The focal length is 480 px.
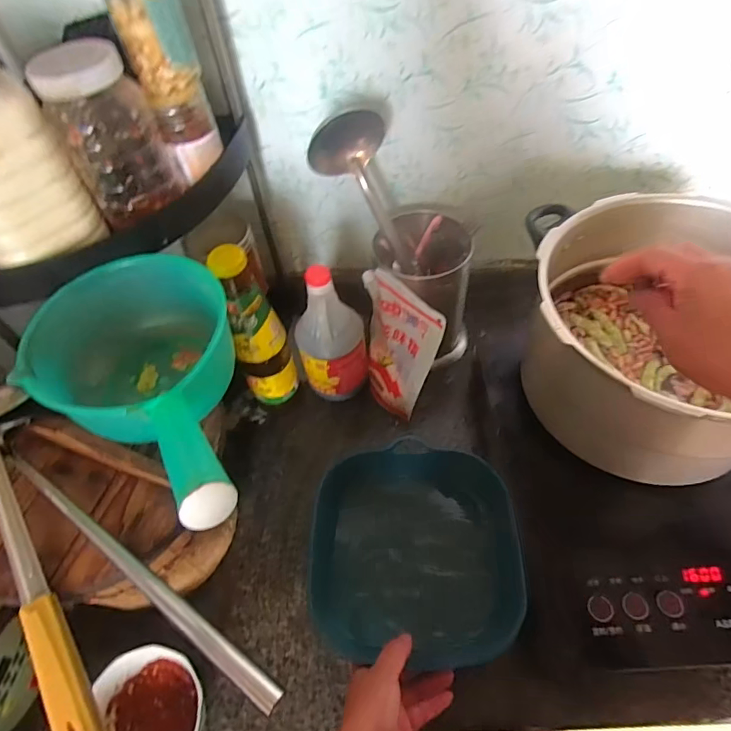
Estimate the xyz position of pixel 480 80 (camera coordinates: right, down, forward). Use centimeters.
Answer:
(13.1, -32.6, 54.5)

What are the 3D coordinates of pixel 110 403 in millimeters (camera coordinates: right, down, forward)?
(-243, 36, 453)

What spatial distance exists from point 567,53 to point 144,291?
0.521 m

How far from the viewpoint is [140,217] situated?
46.8 cm

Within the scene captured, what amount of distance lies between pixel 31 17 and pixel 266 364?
43.7 cm

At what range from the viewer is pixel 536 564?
0.528 meters

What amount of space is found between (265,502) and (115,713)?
0.253 meters

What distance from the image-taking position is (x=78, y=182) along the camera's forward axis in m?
0.434

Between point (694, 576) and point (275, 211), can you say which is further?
point (275, 211)

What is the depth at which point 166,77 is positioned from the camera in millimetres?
436

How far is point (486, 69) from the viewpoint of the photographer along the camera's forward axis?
1.754 feet

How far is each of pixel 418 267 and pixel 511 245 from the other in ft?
0.685

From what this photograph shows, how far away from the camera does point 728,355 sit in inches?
10.79

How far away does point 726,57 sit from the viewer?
84.0cm

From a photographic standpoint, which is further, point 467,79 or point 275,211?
point 275,211

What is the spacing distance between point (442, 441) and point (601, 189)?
16.37 inches

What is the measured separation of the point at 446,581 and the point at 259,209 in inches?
20.31

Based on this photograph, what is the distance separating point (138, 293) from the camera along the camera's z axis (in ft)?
1.488

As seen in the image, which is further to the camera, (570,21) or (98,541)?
(570,21)

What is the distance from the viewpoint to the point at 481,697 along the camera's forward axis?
0.484 meters

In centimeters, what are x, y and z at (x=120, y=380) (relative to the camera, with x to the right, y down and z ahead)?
(-24.0, 1.5, 46.7)

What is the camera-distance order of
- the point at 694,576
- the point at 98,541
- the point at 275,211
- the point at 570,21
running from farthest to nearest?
the point at 275,211, the point at 570,21, the point at 694,576, the point at 98,541

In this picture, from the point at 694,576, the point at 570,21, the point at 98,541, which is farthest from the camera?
the point at 570,21
